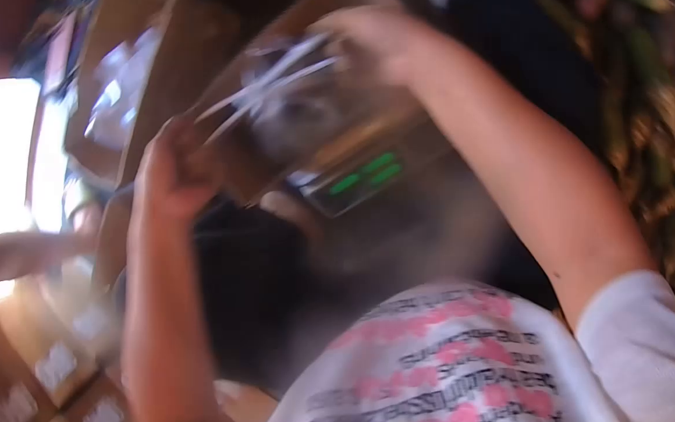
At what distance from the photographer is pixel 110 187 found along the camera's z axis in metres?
0.547

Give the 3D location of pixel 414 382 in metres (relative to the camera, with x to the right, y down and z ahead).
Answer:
(0.052, 0.120, 0.227)

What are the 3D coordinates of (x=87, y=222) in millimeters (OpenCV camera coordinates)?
(-659, 19, 771)

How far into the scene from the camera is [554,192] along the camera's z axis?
0.686ft

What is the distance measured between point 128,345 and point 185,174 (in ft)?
0.555

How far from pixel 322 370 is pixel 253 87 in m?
0.270

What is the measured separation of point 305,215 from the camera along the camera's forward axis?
65.8 centimetres

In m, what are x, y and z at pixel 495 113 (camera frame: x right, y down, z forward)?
(0.109, -0.071, 0.228)

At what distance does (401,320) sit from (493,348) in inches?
3.54

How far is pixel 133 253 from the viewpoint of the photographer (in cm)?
28.9

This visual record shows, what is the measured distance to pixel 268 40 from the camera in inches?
13.55

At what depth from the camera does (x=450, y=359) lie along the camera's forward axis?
0.738ft

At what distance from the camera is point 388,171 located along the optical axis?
0.642 metres

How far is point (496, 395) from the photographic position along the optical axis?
17.6 centimetres

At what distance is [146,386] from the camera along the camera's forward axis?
0.254m
